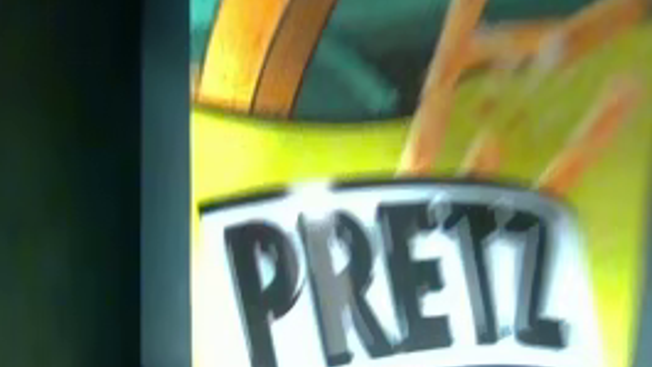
The depth of the surface at (x=129, y=198) exceeds that of the surface at (x=490, y=121) by 4 centimetres.
Looking through the camera, the surface at (x=94, y=304) is about 14 centimetres away.
Of the surface at (x=15, y=50) and the surface at (x=146, y=267), the one farther from the camera is the surface at (x=146, y=267).
The range from the camera to the surface at (x=389, y=232) is 13 centimetres.
